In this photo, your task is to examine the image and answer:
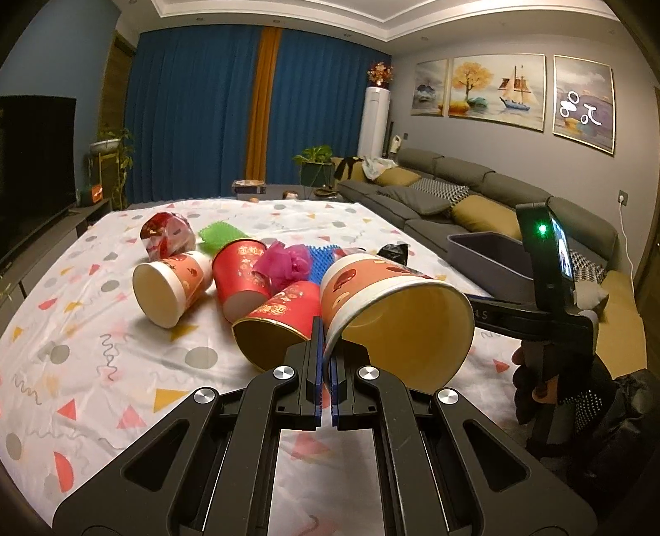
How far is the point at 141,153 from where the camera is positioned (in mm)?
2277

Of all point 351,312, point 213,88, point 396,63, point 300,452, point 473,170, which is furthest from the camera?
point 396,63

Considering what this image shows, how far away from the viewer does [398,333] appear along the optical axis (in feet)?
0.500

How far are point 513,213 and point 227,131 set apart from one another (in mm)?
3158

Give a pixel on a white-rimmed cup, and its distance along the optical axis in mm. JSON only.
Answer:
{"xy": [171, 288], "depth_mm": 203}

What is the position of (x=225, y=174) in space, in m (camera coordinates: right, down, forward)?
(-1.336, -1.185, 2.889)

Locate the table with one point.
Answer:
(121, 371)

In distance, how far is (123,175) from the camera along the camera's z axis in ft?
5.238

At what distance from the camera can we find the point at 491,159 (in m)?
1.889

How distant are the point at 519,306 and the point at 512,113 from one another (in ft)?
8.171

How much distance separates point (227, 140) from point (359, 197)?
1.852 meters

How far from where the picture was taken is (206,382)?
18.2 centimetres

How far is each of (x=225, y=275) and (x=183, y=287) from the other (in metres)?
0.047

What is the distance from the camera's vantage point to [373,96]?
9.360 feet

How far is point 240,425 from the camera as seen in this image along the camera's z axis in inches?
2.17

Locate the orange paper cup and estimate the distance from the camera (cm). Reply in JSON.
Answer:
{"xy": [392, 313], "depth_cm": 16.2}

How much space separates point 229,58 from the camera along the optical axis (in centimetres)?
216.4

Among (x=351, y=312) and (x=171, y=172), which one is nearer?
(x=351, y=312)

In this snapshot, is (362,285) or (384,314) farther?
(384,314)

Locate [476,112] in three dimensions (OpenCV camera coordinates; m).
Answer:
(1.494, -1.563, 1.892)
